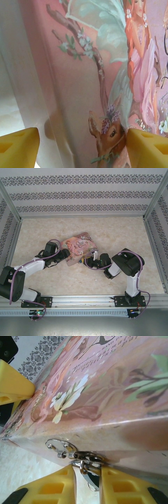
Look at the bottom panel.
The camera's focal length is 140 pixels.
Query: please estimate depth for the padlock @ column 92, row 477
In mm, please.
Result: 104
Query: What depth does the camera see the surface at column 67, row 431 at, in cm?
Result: 6.1
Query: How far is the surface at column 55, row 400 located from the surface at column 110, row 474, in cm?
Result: 5.8
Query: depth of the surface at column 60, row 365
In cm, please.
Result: 13.4
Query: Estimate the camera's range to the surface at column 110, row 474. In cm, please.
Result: 8.0
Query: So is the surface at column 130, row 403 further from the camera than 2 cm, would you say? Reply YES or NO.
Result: YES.
